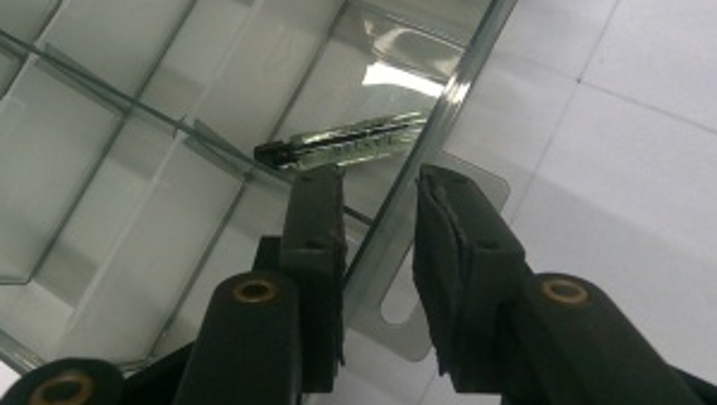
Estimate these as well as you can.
Input: The spot at pixel (492,387) — depth?
Output: 3.1 inches
Input: The spot at pixel (1,1) is how far from the camera?
Output: 6.3 inches
Input: Report the depth value at the spot at pixel (94,188).
Output: 6.3 inches
Input: For this image, is the spot at pixel (377,291) less than 8.3 inches away from the camera? (yes/no)
Output: yes
Input: The spot at pixel (579,367) nearer to the lens than the spot at pixel (588,260)? (yes/no)
Output: yes
